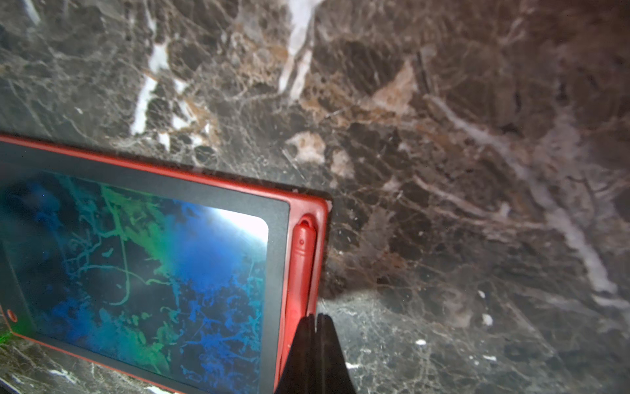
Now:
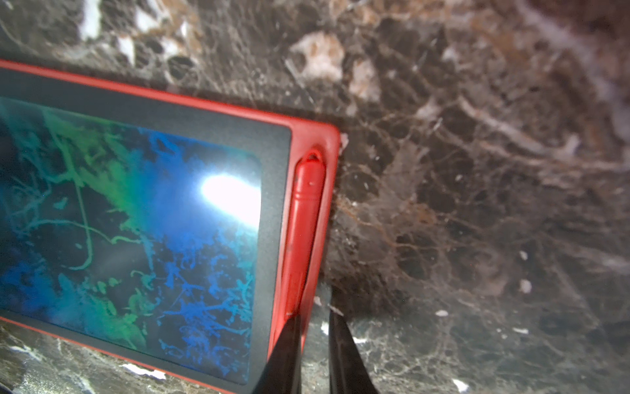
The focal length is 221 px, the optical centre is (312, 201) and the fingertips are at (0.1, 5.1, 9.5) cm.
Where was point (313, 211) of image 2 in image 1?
[308, 263]
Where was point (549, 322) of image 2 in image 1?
[513, 350]
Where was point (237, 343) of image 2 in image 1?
[248, 370]
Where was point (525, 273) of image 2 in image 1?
[486, 309]
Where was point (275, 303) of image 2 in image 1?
[280, 336]
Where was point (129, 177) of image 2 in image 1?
[164, 234]
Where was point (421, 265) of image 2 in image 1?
[399, 302]
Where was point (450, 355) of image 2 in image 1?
[432, 379]
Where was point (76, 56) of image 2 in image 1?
[126, 145]
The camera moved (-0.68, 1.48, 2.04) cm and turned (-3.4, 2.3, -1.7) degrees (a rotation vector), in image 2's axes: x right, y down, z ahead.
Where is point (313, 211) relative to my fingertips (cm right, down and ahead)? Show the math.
Same point in image 1: (308, 263)
Lens distortion: small, but non-square pixels can throw off triangulation
Depth ≈ 7.6 cm
Right of the camera = (x − centre x) × depth / focal length = (313 − 312) × 7.6 / 221 = 0.0 cm
Down from the camera = (y − centre y) × depth / focal length = (211 − 201) × 7.6 / 221 = 0.3 cm
From the fingertips = (right, down, depth) − fingertips = (0.0, 0.3, 7.6) − (0.1, 5.1, 9.5) = (-0.1, -4.8, -1.9) cm
If I closed now, would that point be between the fingertips? no
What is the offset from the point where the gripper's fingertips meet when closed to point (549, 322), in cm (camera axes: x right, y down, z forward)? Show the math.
Same point in image 1: (513, 350)
Lens distortion: small
With the camera's turn undone = (513, 350) rotated by (3.4, -2.3, 1.7) degrees = (487, 332)
Parallax in x = 487 − 549 = -62 px
Pixels from centre = 487 − 312 = 175 px
Depth = (focal length × move right − pixels from centre × move ahead) / parallax = (221 × (-0.68) − 175 × 2.04) / (-62) = (-150.28 − 357) / (-62) = -507.28 / (-62) = 8.2 cm
Right of the camera ≈ 8.8 cm
Down from the camera ≈ 4.2 cm
From the fingertips = (right, down, depth) − fingertips = (8.8, 4.2, 8.2) − (0.1, 5.1, 9.5) = (8.7, -0.9, -1.3) cm
If I closed now, would that point be between the fingertips? no
